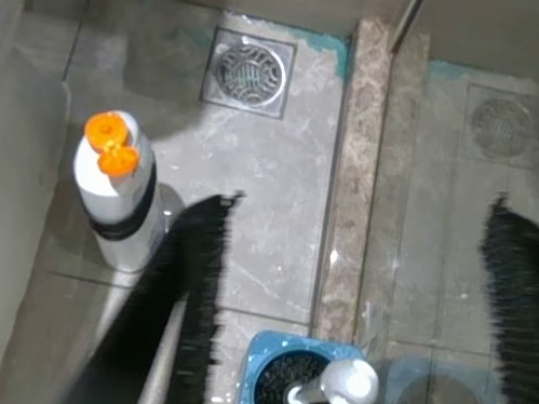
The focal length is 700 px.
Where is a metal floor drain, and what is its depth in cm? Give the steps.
Location: (250, 62)
Edges: (209, 64), (287, 82)
Span in pixels = sqrt((287 - 209)**2 + (82 - 64)**2) = 80 px
Physical span ~ 9.7 cm
Distance = focal length * physical span / span in pixels = 700 * 9.7 / 80 = 84.9 cm
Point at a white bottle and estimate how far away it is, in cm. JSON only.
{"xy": [116, 161], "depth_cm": 51.0}
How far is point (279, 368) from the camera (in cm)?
59.1
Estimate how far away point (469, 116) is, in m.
0.854
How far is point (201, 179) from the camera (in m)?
0.808
